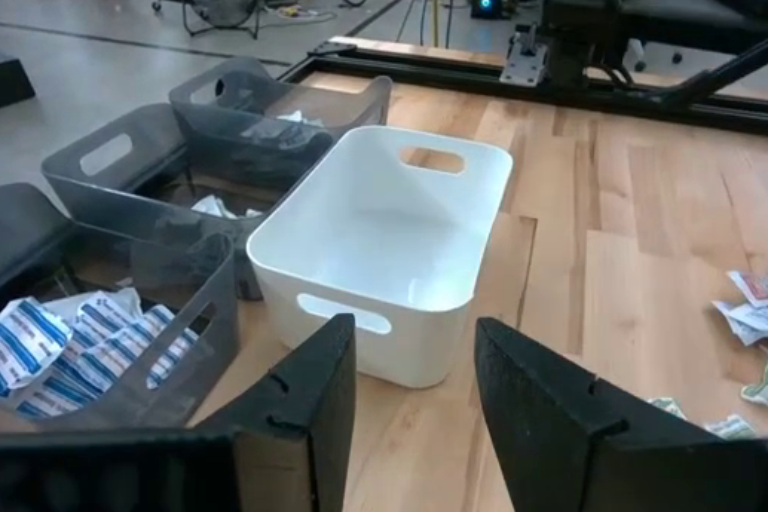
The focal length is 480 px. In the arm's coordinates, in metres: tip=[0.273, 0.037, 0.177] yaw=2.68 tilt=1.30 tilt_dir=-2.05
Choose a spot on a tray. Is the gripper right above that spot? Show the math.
Tray: pixel (388, 248)
Spot straight below the gripper: below the image
Gap right in the image ≈ 0.007 m
Gap up in the image ≈ 0.257 m
Image right, in the arm's axes = (cos(yaw), sin(yaw)) = (cos(2.68), sin(2.68)) = (-0.895, 0.445)
Image up, in the arm's axes = (-sin(yaw), cos(yaw)) = (-0.445, -0.895)
Move = gap right * image right + gap up * image up = 0.007 * (-0.895, 0.445) + 0.257 * (-0.445, -0.895) = (-0.121, -0.227) m
Goal = tip + move = (0.273, 0.037) + (-0.121, -0.227) = (0.152, -0.190) m
Length of the move = sqrt((-0.121)^2 + (-0.227)^2) = 0.257 m
Lined up (within 0.02 m)? 0.257 >= 0.02, so no
